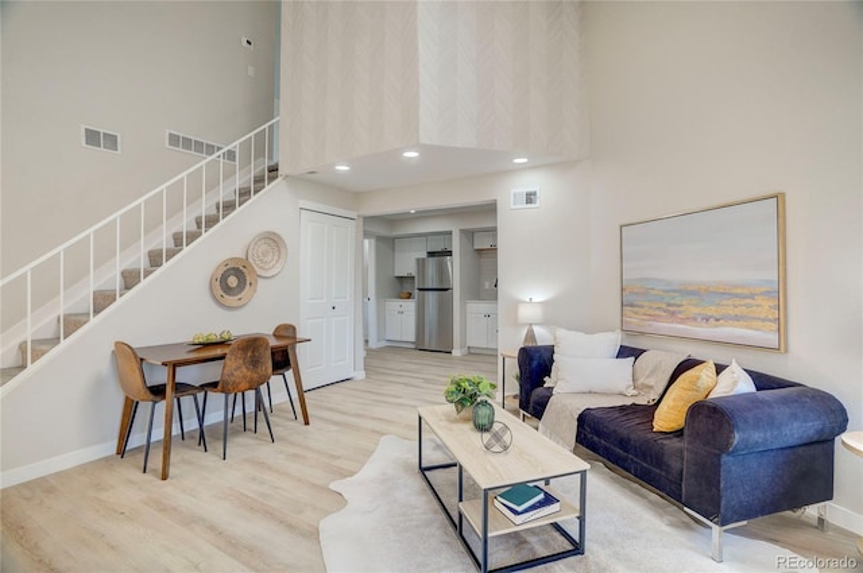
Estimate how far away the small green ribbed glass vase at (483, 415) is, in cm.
228.1
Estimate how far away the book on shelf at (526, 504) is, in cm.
187.9
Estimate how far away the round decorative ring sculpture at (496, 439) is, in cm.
219.0
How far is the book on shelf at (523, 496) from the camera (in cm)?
192.2
